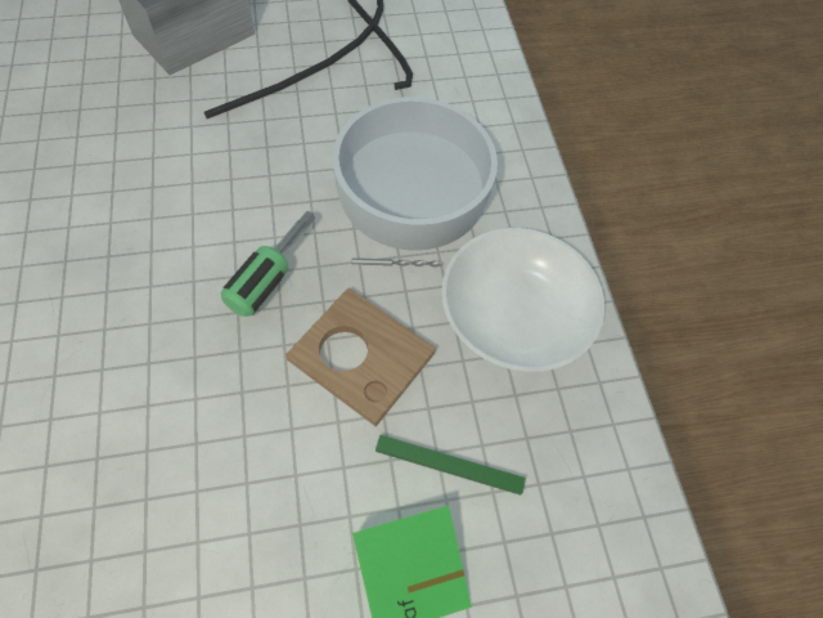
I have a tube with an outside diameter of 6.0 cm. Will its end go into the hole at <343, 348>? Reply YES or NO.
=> NO
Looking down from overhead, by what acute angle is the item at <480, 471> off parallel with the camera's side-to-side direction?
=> 16 deg
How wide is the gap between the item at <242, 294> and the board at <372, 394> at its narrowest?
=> 3.6 cm
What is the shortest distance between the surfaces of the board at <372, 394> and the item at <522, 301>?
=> 1.8 cm
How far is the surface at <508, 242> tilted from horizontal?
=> 52 deg
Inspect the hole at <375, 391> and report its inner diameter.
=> 1.5 cm
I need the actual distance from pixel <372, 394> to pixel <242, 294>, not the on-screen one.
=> 10.9 cm
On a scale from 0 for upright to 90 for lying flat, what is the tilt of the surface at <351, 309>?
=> 90 deg
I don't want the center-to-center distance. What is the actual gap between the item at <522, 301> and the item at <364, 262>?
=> 1.8 cm
